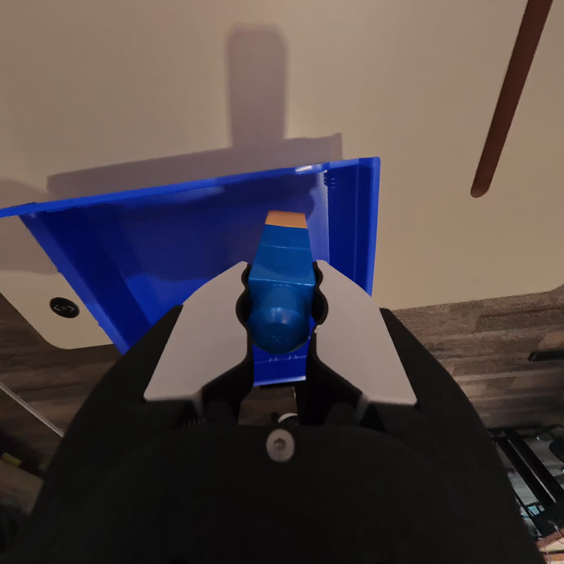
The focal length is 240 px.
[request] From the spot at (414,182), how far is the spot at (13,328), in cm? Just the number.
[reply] 194.9
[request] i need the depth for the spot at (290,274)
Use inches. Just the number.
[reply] 4.4
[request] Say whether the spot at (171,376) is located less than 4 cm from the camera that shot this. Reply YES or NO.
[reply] NO
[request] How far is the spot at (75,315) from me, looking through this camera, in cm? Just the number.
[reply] 32.9
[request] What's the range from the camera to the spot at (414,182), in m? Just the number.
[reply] 0.253
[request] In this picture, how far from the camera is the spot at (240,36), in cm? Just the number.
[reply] 18.8
